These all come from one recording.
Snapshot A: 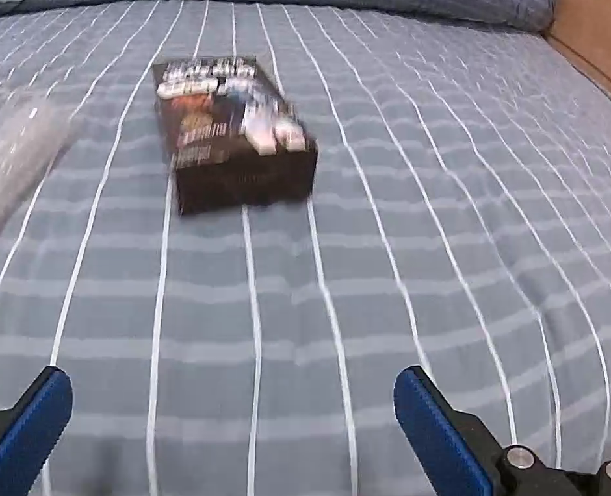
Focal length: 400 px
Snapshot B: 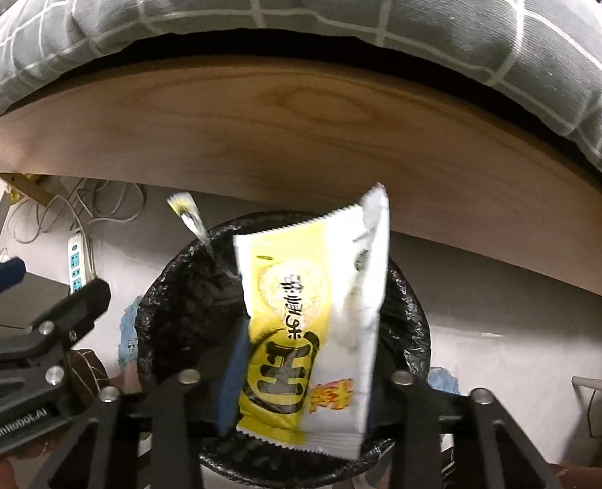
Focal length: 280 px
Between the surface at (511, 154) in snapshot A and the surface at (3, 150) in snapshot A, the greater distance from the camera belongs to the surface at (511, 154) in snapshot A.
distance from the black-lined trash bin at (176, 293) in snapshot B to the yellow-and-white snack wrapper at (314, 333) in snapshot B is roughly 21.5 cm
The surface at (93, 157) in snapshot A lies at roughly 27.1 cm from the camera.
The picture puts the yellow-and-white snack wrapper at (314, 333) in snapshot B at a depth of 10.2 cm.
